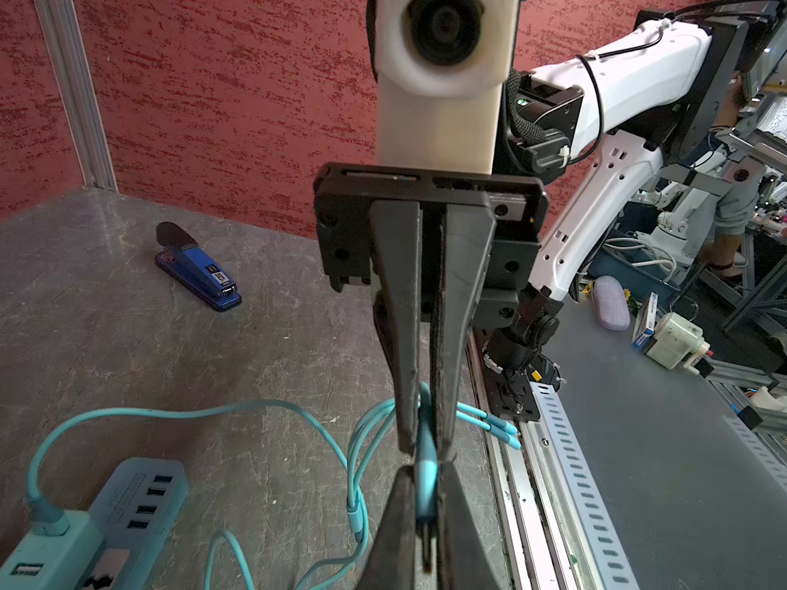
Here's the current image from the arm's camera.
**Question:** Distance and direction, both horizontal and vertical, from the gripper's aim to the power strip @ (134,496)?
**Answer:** 22.5 cm to the left and 16.0 cm down should do it.

